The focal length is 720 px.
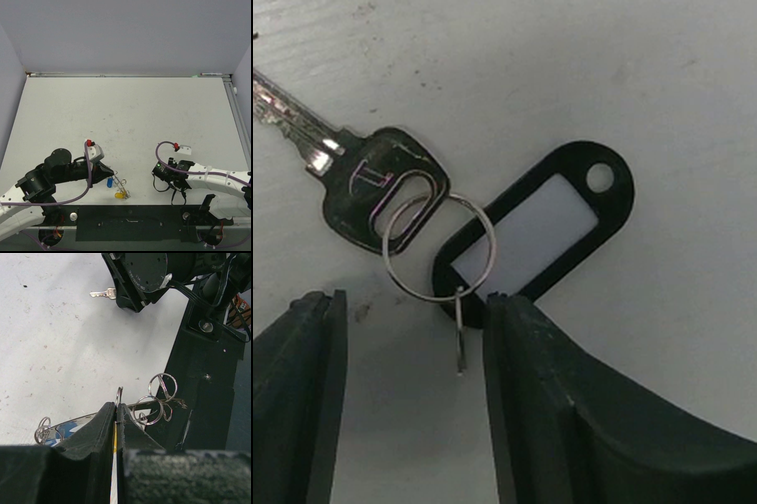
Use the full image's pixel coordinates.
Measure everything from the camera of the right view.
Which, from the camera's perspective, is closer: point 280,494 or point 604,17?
point 280,494

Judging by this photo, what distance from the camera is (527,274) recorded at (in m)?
0.156

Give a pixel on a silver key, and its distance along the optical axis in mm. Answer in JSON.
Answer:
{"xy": [370, 182], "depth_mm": 144}

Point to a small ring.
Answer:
(439, 248)

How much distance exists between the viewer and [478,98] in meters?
0.148

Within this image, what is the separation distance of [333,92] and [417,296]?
0.151 ft

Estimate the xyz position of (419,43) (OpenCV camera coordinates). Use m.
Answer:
(-0.017, -0.042, 0.142)

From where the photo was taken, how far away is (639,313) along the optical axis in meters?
0.167

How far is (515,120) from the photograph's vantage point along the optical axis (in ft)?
0.493

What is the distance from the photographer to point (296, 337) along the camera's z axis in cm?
11.0

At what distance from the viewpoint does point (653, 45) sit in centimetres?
15.3

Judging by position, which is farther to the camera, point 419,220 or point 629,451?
point 419,220

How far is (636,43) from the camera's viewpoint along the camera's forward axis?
0.500 ft

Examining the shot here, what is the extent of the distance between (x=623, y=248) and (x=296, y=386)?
86mm

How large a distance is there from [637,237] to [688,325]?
2.5 cm

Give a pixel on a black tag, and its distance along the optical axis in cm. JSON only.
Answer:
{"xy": [545, 223], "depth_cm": 15.4}

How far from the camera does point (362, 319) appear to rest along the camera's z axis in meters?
0.153

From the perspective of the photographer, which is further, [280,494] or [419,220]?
[419,220]

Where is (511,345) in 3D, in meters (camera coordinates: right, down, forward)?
(0.001, 0.015, 0.121)

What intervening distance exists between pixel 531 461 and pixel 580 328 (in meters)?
0.066
